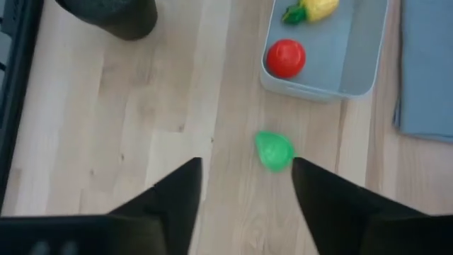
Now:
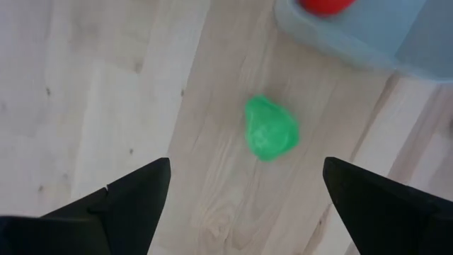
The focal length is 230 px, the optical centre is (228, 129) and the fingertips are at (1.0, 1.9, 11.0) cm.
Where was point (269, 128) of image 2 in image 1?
[274, 146]
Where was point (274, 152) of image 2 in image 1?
[281, 162]
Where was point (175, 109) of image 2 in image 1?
[209, 152]
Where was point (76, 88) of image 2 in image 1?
[141, 150]
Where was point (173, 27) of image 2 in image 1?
[200, 100]
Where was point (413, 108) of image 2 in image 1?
[364, 119]
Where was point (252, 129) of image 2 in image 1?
[263, 149]
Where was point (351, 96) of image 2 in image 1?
[321, 120]
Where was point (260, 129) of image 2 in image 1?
[268, 147]
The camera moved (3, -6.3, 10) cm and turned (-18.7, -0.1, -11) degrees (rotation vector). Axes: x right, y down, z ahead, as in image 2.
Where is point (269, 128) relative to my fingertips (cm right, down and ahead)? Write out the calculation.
Match in image 1: (274, 146)
Lens distortion: small
Without the rotation = (274, 146) rotated by (18.7, 0.1, 11) degrees = (279, 79)
Disparity in y = 79 - 128 = -49 px
Pixels from centre = 79 - 129 = -50 px
Depth = (focal length * move down - pixels from centre * move ahead) / disparity = (230 * (-6.3) - (-50) * 10) / (-49) = (-1449 - (-500)) / (-49) = -949 / (-49) = 19.4 cm
Right of the camera = (x - centre x) * depth / focal length = (269 - 228) * 19.4 / 230 = 3.5 cm
Down from the camera = (y - centre y) * depth / focal length = (128 - 129) * 19.4 / 230 = -0.1 cm
Offset = (right, down, depth) - fingertips = (3.5, -0.1, 19.4) - (1.0, 1.9, 11.0) = (2.5, -2.0, 8.4) cm
Between the fingers? no
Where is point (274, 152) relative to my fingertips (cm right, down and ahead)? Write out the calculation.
Match in image 1: (281, 162)
Lens distortion: small
Without the rotation = (281, 162) rotated by (18.7, 0.1, 11) degrees = (281, 96)
Disparity in y = 96 - 152 = -56 px
Pixels from centre = 96 - 129 = -33 px
Depth = (focal length * move down - pixels from centre * move ahead) / disparity = (230 * (-6.3) - (-33) * 10) / (-56) = (-1449 - (-330)) / (-56) = -1119 / (-56) = 20.0 cm
Right of the camera = (x - centre x) * depth / focal length = (274 - 228) * 20.0 / 230 = 4.0 cm
Down from the camera = (y - centre y) * depth / focal length = (152 - 129) * 20.0 / 230 = 2.0 cm
Offset = (right, down, depth) - fingertips = (4.0, 2.0, 20.0) - (1.0, 1.9, 11.0) = (3.0, 0.1, 9.0) cm
Between the fingers? no
